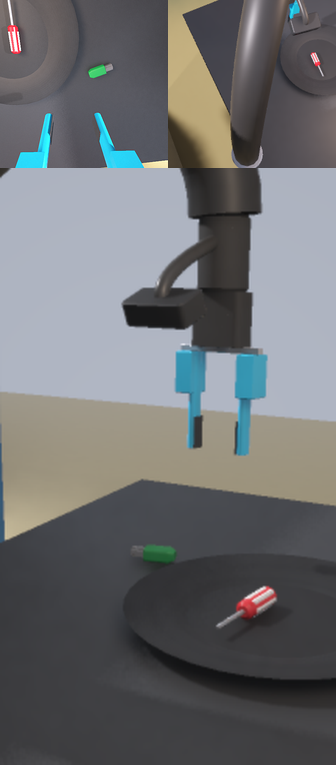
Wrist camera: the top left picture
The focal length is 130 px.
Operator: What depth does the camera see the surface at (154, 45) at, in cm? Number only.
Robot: 27.1
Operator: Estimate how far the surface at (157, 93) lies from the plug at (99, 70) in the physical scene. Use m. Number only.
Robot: 0.152
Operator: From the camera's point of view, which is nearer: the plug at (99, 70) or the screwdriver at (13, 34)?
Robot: screwdriver
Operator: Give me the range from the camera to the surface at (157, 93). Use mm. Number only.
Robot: 314
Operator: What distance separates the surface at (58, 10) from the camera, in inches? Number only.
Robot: 8.3
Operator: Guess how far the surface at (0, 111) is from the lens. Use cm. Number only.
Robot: 27.9
